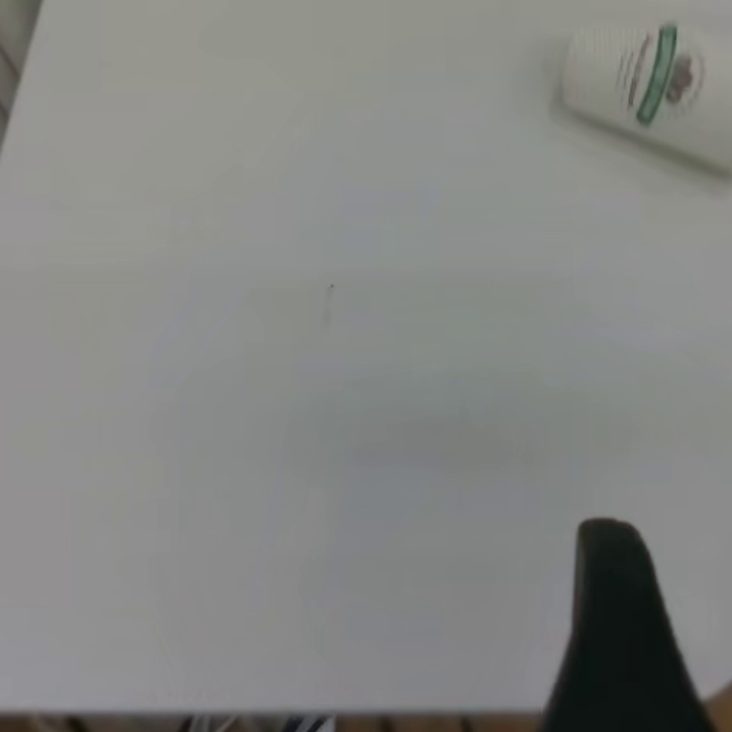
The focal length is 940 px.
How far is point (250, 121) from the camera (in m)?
0.623
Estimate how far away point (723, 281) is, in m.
0.567
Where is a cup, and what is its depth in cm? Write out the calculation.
Location: (691, 90)
Opposite edges: (656, 144), (680, 25)
Size in the image = √((680 - 656)² + (144 - 25)²) = 121 px
Actual size ≈ 6.9 cm
Distance from the camera = focal length × actual size / size in the image = 940 × 6.9 / 121 = 53.6 cm
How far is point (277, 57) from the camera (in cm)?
64.8
